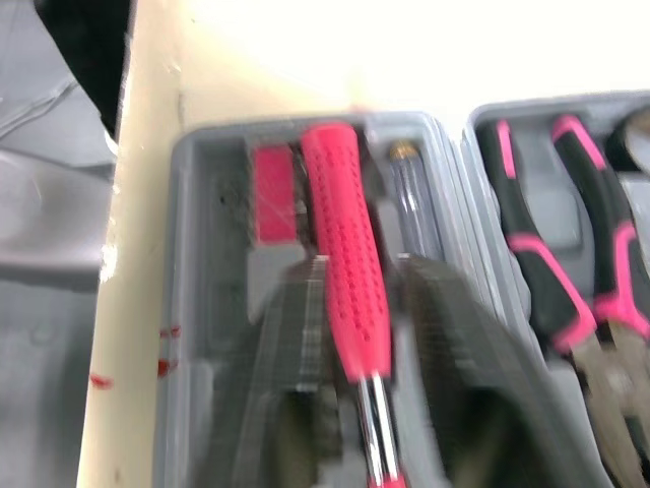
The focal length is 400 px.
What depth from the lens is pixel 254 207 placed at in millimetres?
164

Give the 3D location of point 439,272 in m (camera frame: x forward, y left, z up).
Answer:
(0.080, -0.023, -0.006)

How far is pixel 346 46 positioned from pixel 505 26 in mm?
88

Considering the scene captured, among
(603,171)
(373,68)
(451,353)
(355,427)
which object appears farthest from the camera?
(373,68)

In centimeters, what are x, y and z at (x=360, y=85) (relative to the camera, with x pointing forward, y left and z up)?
(20.2, -1.8, 8.1)

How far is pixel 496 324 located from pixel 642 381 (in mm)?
111

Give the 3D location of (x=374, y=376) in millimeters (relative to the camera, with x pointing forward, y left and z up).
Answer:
(138, -17, -46)

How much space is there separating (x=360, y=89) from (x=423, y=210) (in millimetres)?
79

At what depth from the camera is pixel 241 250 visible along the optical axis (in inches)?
6.41

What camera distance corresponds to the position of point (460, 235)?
0.15 meters

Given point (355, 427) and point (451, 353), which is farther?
point (355, 427)

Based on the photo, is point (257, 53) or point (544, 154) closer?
point (544, 154)

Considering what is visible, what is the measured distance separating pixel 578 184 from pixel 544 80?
0.231 ft

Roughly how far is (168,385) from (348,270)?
0.08 m

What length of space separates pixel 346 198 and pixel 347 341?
0.181ft

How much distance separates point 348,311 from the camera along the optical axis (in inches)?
5.65

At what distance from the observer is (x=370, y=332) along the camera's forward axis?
0.14 meters

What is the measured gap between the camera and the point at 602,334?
140 mm

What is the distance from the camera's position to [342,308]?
144 mm

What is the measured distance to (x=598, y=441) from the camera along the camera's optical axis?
13.1cm

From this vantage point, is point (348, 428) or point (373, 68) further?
point (373, 68)

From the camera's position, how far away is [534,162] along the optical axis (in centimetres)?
16.7

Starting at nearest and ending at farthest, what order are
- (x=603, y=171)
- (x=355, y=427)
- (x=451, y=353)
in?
(x=451, y=353)
(x=355, y=427)
(x=603, y=171)
